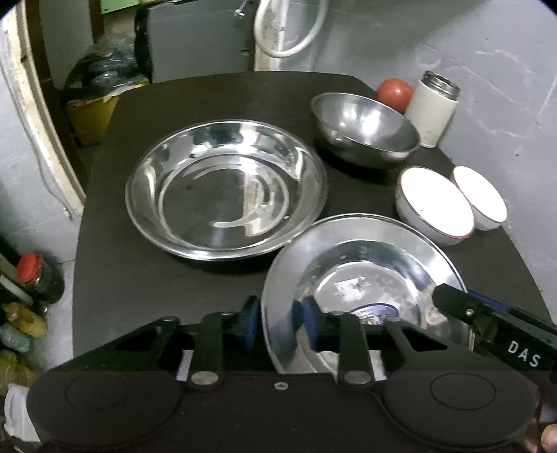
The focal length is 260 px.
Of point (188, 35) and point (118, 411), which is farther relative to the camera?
point (188, 35)

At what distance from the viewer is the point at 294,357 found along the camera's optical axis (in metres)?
0.14

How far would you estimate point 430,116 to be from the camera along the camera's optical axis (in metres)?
0.29

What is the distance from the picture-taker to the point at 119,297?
0.531 ft

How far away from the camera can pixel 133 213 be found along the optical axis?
16.4cm

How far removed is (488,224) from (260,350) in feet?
0.85

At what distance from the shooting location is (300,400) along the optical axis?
5.2 cm

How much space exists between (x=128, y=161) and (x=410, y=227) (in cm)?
28.8

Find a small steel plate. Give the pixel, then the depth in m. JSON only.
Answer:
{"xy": [366, 264], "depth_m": 0.193}

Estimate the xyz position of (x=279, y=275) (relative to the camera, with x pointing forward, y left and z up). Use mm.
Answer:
(164, 2, -22)

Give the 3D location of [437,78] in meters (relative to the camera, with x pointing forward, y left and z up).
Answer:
(0.259, -0.214, 0.223)

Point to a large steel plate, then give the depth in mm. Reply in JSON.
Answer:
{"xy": [226, 188], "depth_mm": 220}

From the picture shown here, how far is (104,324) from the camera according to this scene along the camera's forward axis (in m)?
0.15

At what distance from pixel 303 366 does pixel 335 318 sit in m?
0.05

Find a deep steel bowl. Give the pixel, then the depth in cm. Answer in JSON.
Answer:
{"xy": [366, 128], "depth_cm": 28.5}

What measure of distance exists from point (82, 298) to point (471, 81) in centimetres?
50.7

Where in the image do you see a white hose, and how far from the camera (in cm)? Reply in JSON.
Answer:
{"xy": [281, 54], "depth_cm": 51.8}

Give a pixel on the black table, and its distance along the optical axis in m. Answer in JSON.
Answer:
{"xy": [139, 278], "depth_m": 0.172}

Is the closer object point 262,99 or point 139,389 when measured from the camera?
point 139,389

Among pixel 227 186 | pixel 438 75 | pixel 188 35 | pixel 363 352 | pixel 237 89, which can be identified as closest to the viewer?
pixel 363 352

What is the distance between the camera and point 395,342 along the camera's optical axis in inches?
3.00

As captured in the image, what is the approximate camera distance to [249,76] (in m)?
0.40
